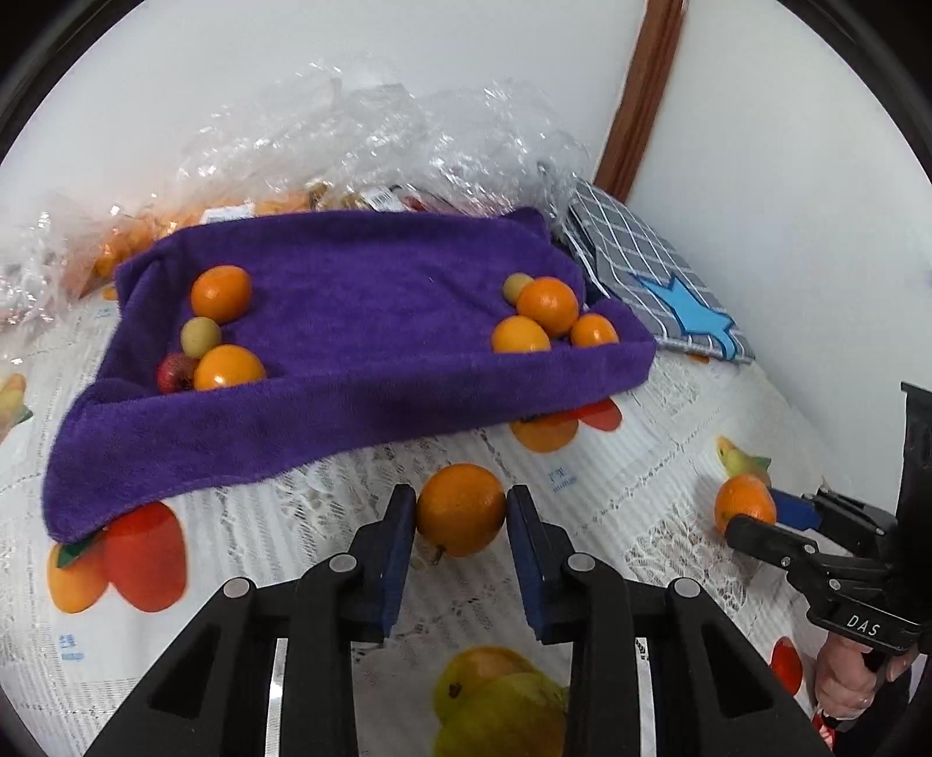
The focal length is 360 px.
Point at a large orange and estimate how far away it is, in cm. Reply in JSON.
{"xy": [461, 505], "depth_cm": 11.0}
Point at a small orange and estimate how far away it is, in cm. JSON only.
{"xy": [221, 293], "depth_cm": 16.9}
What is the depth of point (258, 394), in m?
0.117
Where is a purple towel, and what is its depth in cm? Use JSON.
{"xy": [370, 321], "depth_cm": 21.4}
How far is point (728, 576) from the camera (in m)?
0.141
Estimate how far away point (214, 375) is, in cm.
12.5
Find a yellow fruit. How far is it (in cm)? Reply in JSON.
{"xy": [477, 666], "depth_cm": 10.1}
